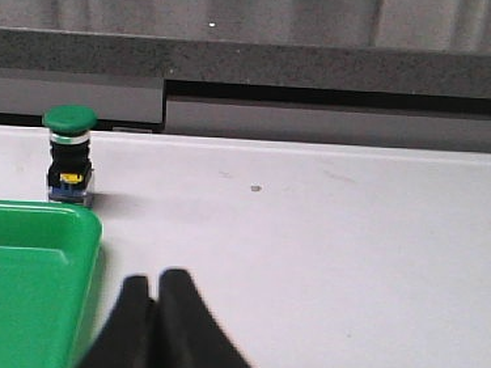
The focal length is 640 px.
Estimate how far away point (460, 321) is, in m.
0.395
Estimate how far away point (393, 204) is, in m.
0.514
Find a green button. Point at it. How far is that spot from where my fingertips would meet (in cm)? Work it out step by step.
Where the fingertips would meet: at (164, 321), depth ≈ 11.7 cm
Green button: at (70, 118), depth ≈ 46.2 cm
Ahead = object depth − fingertip depth = 46.2 − 11.7 = 34.5 cm
Right of the fingertips ≈ -6.6 cm
Down from the fingertips ≈ -5.2 cm
Distance = √(ahead² + right² + down²) = √(34.5² + (-6.6)² + (-5.2)²) = 35.5 cm
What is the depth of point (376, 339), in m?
0.379
